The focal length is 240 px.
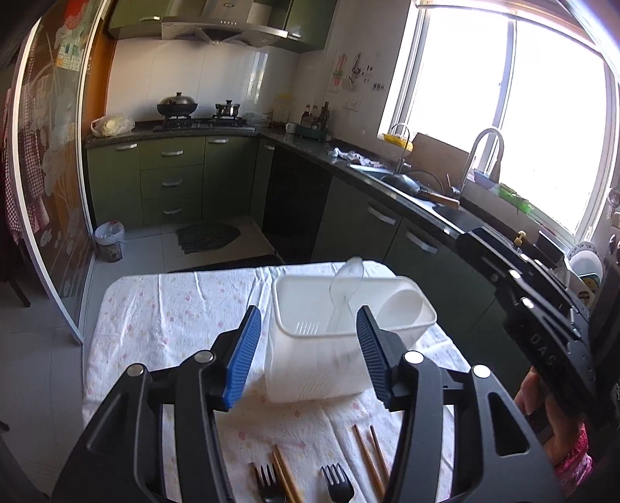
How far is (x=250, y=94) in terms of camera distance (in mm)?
1793

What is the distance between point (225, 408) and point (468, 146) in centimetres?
147.6

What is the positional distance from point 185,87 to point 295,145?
1.247 meters

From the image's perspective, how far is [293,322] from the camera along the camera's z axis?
218mm

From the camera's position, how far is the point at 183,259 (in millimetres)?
1457

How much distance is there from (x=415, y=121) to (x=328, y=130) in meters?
0.735

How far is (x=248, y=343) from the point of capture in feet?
0.321

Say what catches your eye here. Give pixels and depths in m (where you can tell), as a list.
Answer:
- bright window [543,116]
- flowery cloth [174,310]: 0.317 m
- white bin [310,372]: 0.191 m
- pink sleeve [574,464]

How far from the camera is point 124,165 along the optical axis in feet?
3.734

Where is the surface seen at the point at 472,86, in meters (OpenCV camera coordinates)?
(0.940, -0.952, 0.854)

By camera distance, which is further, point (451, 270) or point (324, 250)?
point (324, 250)

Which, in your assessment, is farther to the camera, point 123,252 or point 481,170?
point 123,252

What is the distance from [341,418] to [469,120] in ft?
4.833

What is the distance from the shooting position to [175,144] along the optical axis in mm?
1277

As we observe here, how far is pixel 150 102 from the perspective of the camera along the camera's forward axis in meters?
1.341

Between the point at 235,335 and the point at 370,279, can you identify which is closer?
the point at 235,335

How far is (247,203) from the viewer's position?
1.881 meters

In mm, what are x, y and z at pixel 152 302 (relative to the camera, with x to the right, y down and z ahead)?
(-246, 77, 313)
